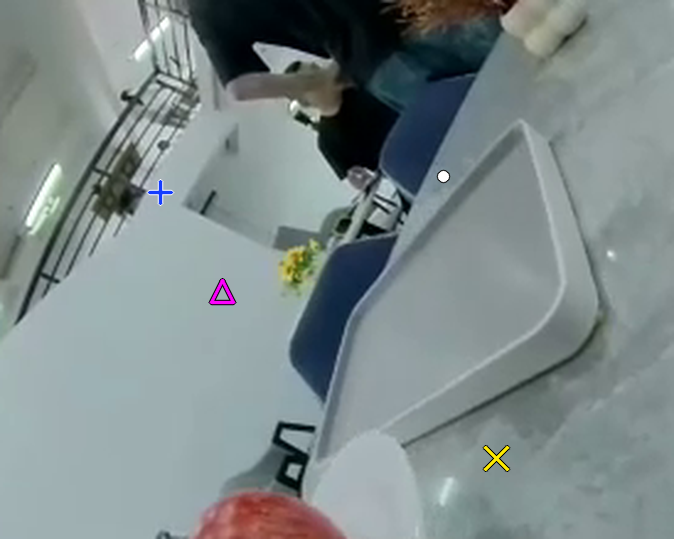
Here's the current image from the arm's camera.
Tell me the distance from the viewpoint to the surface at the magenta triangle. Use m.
3.01m
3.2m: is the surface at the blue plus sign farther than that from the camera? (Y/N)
Y
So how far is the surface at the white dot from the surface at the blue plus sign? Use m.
4.22m
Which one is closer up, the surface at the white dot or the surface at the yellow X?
the surface at the yellow X
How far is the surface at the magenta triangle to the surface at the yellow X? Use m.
3.00m
